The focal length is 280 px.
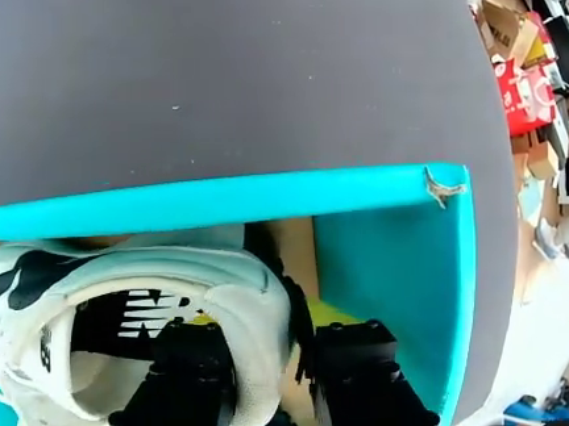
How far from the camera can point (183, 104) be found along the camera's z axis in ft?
0.580

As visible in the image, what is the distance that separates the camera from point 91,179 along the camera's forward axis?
16.9 centimetres

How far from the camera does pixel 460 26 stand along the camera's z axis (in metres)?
0.209

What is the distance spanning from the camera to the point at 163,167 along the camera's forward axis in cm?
17.7

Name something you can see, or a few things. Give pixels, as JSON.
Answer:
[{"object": "beige-and-white lace-up shoe", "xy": [1, 314]}]

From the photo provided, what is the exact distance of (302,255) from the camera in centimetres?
18.9

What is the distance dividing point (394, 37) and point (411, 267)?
0.219 metres

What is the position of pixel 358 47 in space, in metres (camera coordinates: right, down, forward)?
(0.062, -0.134, 0.193)

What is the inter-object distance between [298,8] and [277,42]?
0.139 ft

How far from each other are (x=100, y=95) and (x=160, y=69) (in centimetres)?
5.2

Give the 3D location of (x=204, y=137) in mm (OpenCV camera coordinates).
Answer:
(-55, -51, 180)

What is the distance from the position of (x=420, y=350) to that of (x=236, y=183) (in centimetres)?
7.3

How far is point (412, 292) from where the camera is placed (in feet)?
0.248

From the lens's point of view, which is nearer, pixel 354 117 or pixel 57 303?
pixel 57 303

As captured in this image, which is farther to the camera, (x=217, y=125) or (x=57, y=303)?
(x=217, y=125)

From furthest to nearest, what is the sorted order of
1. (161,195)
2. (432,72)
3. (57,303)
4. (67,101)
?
(432,72) → (67,101) → (57,303) → (161,195)

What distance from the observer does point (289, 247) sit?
18.8cm

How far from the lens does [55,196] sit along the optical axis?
164 mm
